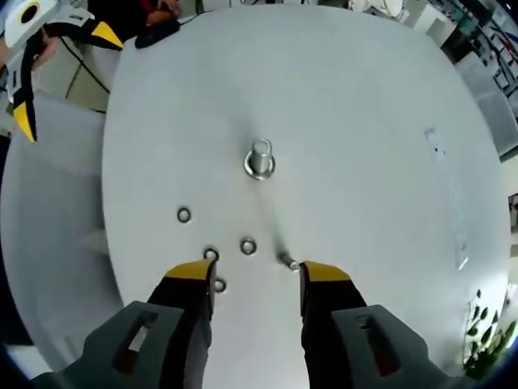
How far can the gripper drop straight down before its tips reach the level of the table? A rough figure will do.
88 millimetres.
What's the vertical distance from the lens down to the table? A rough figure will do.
225 millimetres.
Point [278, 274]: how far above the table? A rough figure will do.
0 millimetres.
